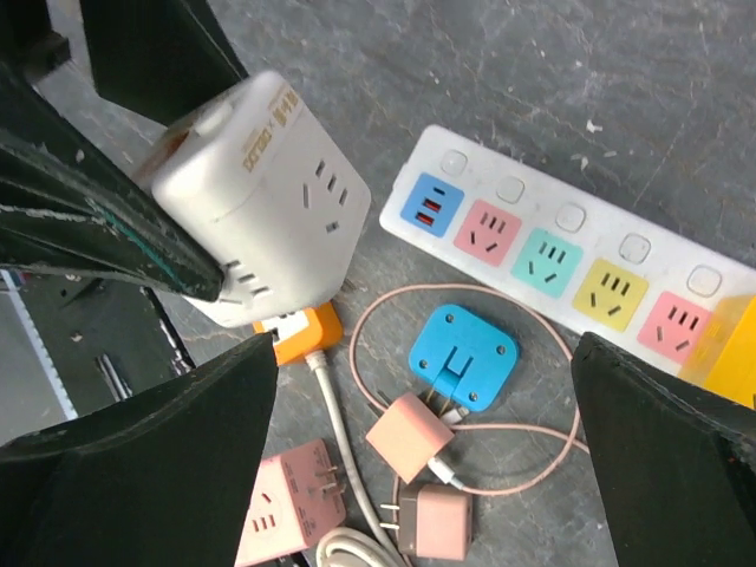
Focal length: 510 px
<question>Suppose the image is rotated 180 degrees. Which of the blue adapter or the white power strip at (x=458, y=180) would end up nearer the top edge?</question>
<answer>the blue adapter</answer>
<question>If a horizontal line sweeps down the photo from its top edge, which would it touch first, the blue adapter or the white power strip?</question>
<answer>the white power strip</answer>
